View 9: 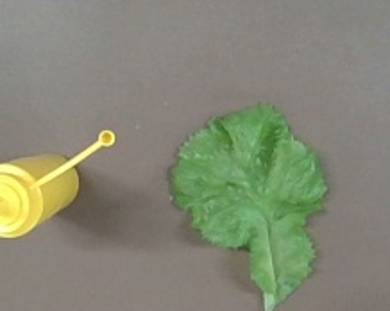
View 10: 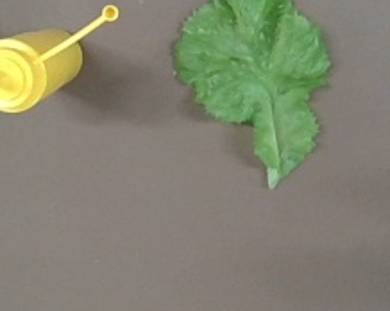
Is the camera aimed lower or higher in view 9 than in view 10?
higher
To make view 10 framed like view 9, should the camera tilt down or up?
up
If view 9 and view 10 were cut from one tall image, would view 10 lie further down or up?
down
